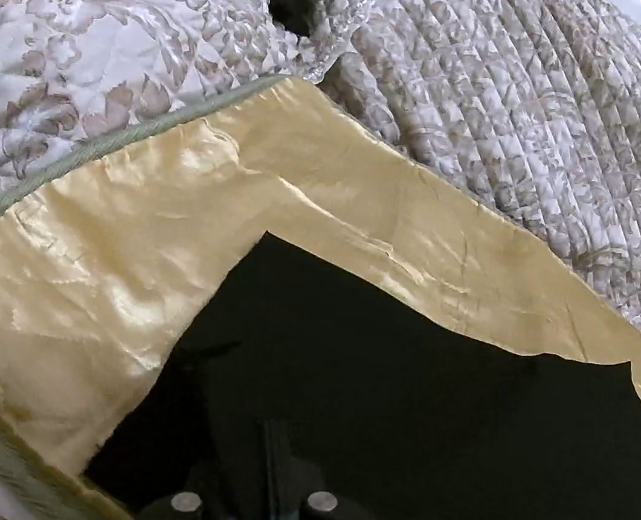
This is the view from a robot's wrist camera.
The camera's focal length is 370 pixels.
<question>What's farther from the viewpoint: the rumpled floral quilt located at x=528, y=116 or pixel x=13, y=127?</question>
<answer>The rumpled floral quilt located at x=528, y=116</answer>
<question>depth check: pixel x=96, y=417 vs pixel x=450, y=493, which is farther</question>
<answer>Pixel x=450, y=493</answer>
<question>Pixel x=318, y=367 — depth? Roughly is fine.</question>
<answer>~6 in</answer>
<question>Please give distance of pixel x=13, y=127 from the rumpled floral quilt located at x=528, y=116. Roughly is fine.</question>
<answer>~22 in</answer>
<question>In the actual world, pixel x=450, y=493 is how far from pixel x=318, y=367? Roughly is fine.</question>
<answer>~3 in</answer>
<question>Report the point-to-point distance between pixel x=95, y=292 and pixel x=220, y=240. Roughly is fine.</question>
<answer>~3 in</answer>
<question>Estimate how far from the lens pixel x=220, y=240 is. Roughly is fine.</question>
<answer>~7 in</answer>
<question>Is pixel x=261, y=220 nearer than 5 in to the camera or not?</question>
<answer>No</answer>
